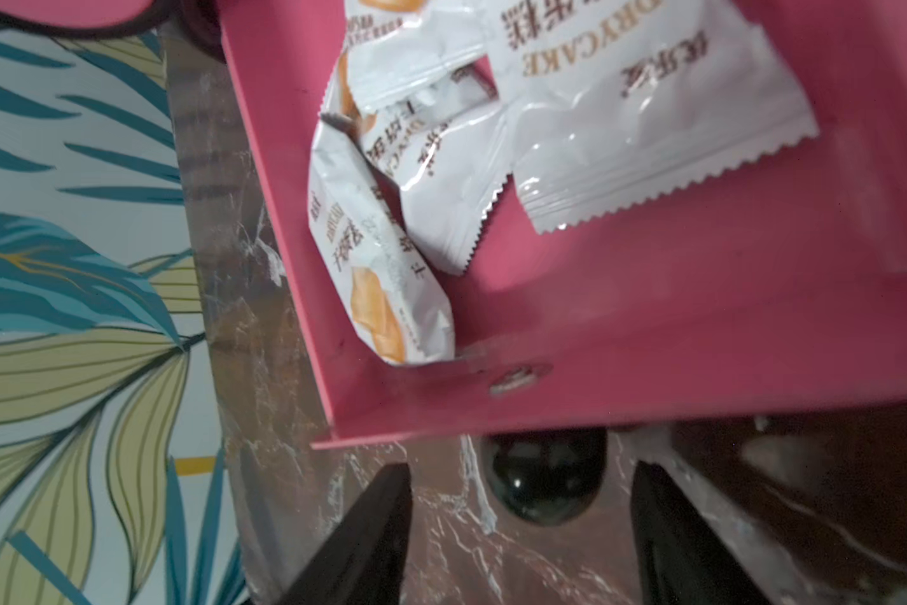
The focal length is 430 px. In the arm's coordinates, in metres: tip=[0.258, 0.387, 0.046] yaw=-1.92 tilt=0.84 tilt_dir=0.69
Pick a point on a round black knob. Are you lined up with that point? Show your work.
Round black knob: pixel (542, 480)
Spot straight below the gripper: (520, 485)
Error right in the picture ~ 0.008 m
Error up in the picture ~ 0.005 m
Picture right, in the arm's axes = (cos(yaw), sin(yaw)) = (cos(-1.92), sin(-1.92)) = (-0.342, -0.940)
Picture up, in the arm's axes = (-sin(yaw), cos(yaw)) = (0.940, -0.342)
Move = error right * picture right + error up * picture up = 0.008 * (-0.342, -0.940) + 0.005 * (0.940, -0.342) = (0.002, -0.009) m
New position = tip + move = (0.258, 0.387) + (0.002, -0.009) = (0.260, 0.378) m
Length of the move = sqrt(0.002**2 + (-0.009)**2) = 0.009 m
Lined up (within 0.02 m)? 0.009 < 0.02, so yes
